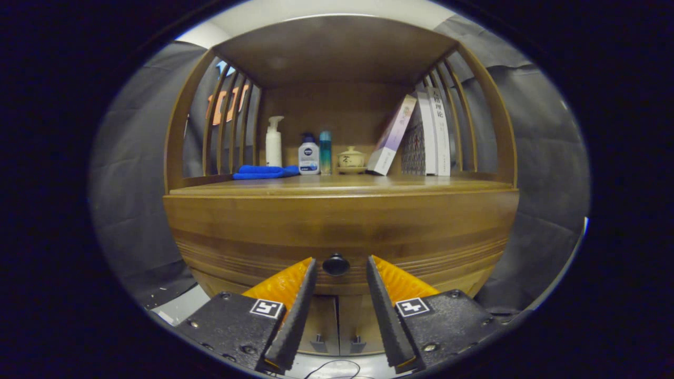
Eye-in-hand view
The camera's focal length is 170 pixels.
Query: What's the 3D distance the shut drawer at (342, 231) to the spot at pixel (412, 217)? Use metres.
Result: 0.069 m
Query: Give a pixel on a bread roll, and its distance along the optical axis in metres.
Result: I can't spot any bread roll.
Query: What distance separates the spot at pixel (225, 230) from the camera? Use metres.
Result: 0.158 m
